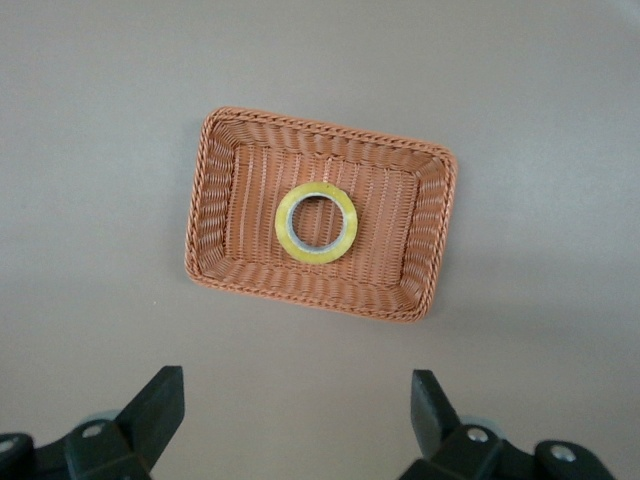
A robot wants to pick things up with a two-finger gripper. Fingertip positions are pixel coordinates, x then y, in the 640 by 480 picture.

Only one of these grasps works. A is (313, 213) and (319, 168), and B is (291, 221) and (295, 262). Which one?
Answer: A

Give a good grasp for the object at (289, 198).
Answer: [[330, 233], [352, 251]]

